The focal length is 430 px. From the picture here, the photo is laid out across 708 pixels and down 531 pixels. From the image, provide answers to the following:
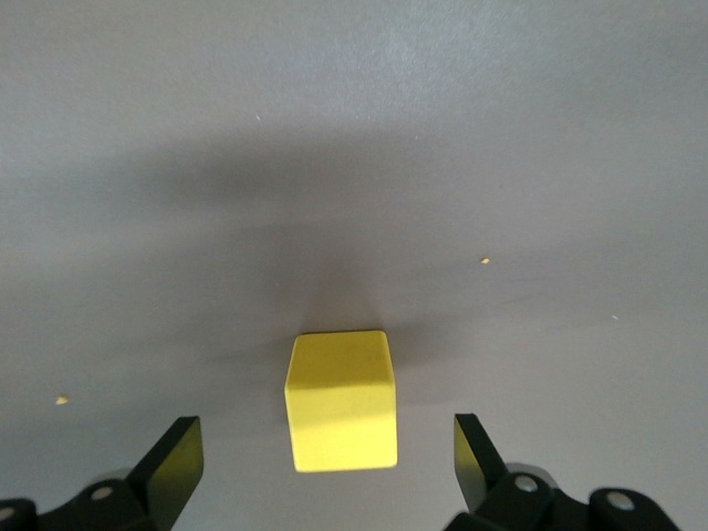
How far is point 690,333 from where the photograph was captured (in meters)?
0.236

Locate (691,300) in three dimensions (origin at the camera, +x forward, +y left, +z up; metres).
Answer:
(0.229, -0.181, -0.018)

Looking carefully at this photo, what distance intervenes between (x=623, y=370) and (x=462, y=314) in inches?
4.02

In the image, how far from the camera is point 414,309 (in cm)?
22.8

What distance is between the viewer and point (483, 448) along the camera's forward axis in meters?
0.123

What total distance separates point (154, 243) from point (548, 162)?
19.7 cm

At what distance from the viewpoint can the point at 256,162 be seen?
0.201 m

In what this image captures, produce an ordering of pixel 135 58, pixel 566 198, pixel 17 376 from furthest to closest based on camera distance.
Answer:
1. pixel 17 376
2. pixel 566 198
3. pixel 135 58

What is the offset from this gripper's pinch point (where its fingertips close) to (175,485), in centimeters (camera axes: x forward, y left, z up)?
(-3.7, 4.3, -0.5)

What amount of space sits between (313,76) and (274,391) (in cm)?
16.7

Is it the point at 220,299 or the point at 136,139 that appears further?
the point at 220,299

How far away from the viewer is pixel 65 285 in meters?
0.220

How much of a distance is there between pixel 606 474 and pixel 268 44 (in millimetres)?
312

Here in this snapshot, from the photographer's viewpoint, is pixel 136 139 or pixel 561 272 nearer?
pixel 136 139

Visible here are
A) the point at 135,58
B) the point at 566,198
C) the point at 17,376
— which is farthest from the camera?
the point at 17,376

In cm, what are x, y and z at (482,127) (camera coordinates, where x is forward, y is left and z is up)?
(19.8, -5.8, 6.5)

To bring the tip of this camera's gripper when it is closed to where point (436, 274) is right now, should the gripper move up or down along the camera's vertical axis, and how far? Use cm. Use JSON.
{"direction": "up", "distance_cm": 5.6}

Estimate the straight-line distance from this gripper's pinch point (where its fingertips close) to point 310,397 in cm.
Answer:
2.8

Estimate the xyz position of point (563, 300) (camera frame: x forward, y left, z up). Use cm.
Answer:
(22.8, -11.0, -1.8)

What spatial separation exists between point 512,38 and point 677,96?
8.2cm

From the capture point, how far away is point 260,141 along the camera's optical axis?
0.650 feet

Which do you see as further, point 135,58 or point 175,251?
point 175,251

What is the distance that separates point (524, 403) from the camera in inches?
9.81

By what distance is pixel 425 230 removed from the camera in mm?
214

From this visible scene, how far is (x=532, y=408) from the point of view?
25.0 centimetres

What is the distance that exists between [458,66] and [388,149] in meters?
0.047

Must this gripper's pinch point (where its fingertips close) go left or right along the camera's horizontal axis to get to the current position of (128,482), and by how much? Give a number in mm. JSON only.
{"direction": "left", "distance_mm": 49}
